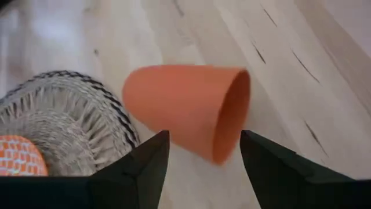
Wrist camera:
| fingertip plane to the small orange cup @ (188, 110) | 2.6 cm. |
